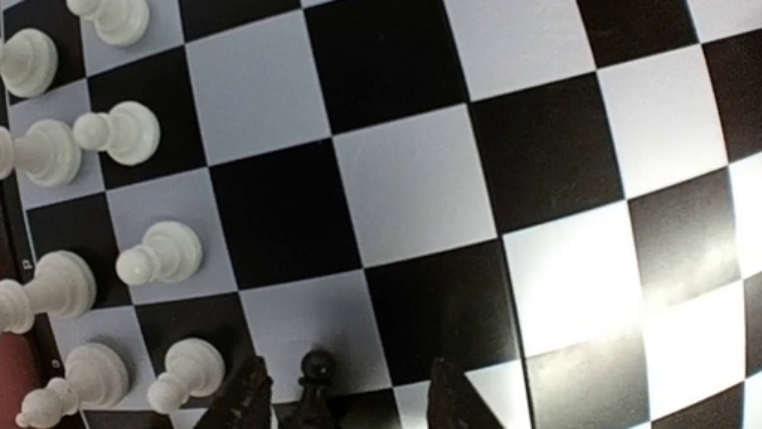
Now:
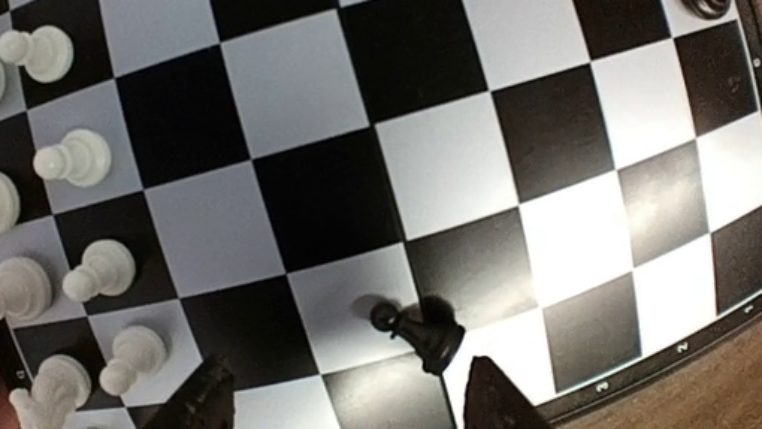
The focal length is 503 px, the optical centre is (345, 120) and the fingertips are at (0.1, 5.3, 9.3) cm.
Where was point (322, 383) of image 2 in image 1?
out of view
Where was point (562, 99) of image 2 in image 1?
[697, 206]
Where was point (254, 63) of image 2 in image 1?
[371, 161]
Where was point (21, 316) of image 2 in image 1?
[95, 404]
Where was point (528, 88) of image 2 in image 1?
[664, 196]
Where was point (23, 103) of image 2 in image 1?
[101, 183]
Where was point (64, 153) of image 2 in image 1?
[152, 255]
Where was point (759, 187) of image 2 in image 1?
out of view
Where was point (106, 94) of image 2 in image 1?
[198, 183]
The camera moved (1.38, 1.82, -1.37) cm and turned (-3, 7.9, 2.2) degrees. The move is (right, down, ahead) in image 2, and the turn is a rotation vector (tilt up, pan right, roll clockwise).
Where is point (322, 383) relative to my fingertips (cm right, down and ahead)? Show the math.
In image 1: out of view, so can't triangulate
Depth ≈ 12.8 cm
Right of the camera ≈ -0.6 cm
Down from the camera ≈ 7.3 cm
From the fingertips = (right, down, depth) − fingertips = (-0.6, 7.3, 12.8) − (0.1, 5.3, 9.3) = (-0.7, 2.0, 3.5) cm
Would closing now pinch that exact spot? no
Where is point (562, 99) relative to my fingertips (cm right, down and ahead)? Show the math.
In image 1: (697, 206)
Lens distortion: too large to triangulate
Depth ≈ 12.9 cm
Right of the camera ≈ 5.9 cm
Down from the camera ≈ -0.6 cm
From the fingertips = (right, down, depth) − fingertips = (5.9, -0.6, 12.9) − (0.1, 5.3, 9.3) = (5.8, -5.9, 3.6) cm
Would closing now pinch that exact spot? no
